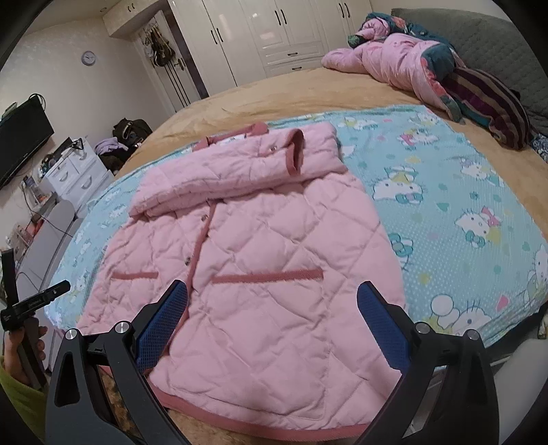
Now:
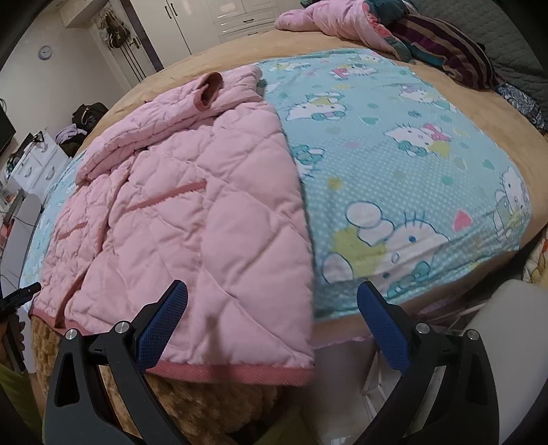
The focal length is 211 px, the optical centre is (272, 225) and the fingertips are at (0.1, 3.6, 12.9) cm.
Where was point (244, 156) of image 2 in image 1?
[360, 252]
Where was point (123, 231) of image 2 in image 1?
[225, 306]
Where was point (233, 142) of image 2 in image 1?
[345, 232]
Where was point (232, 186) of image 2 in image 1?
[353, 283]
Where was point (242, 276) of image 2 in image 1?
[373, 365]
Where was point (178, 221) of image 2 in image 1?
[301, 310]
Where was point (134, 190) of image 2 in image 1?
[225, 256]
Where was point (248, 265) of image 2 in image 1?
[376, 356]
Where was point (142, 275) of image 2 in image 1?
[273, 362]
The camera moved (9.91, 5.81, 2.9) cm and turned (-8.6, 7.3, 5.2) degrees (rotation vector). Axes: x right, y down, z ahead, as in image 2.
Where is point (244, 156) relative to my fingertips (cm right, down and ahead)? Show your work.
Match in image 1: (360, 252)
Lens distortion: too large to triangulate
Depth by eye ≈ 20.8 cm
Right of the camera ≈ -2.9 cm
Down from the camera ≈ -7.0 cm
From the fingertips = (right, down, depth) - fingertips = (-2.9, -7.0, 20.8) - (0.1, 3.6, 12.9) = (-3.0, -10.6, 7.9) cm
Between the fingers? no
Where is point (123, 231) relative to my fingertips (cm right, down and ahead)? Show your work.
Match in image 1: (225, 306)
Lens distortion: too large to triangulate
Depth by eye ≈ 20.4 cm
Right of the camera ≈ -17.7 cm
Down from the camera ≈ 0.8 cm
From the fingertips = (right, down, depth) - fingertips = (-17.7, 0.8, 20.4) - (0.1, 3.6, 12.9) = (-17.8, -2.8, 7.5) cm
Between the fingers? no
